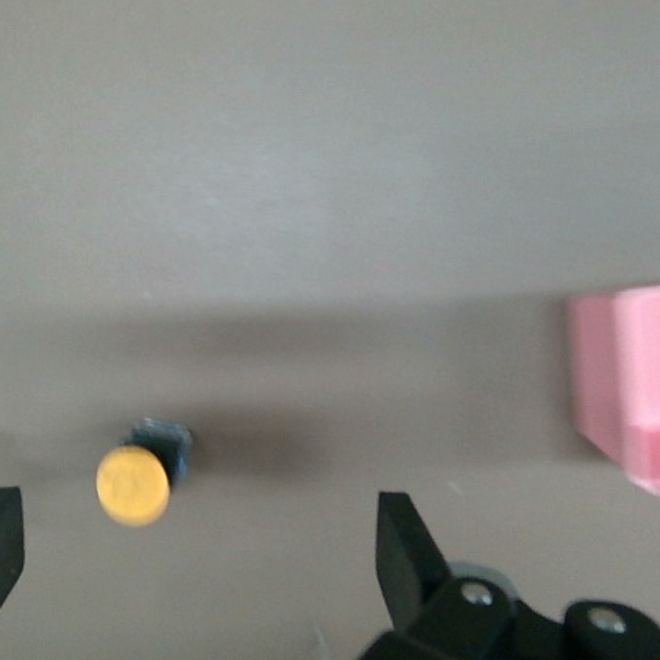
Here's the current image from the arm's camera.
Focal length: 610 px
In gripper-forward terms, how far away is the yellow cap from the tips? 14.8 cm
By how much, and which way, is the yellow cap off to the side of the gripper? left by 4.7 cm
